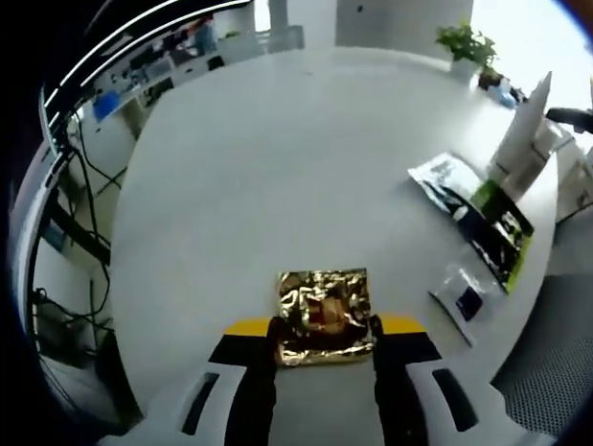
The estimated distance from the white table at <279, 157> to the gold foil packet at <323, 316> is 6.4 inches.
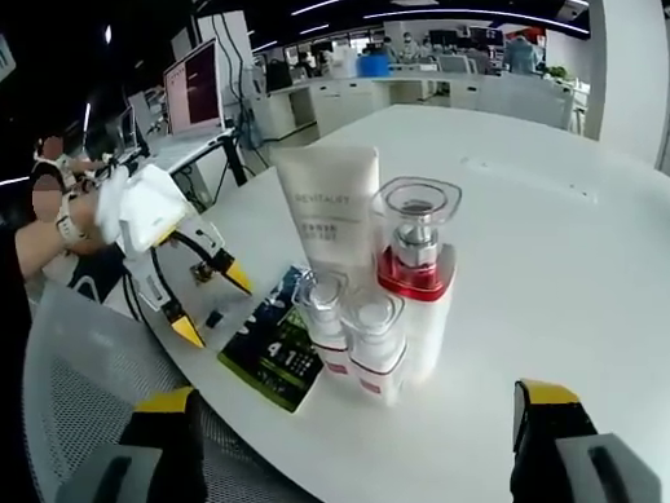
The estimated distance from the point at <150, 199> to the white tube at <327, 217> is 5.9 inches.
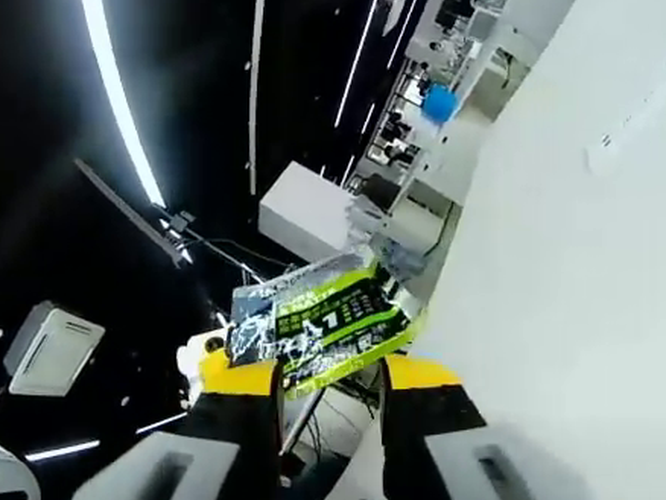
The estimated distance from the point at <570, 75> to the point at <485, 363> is 20.9 inches.
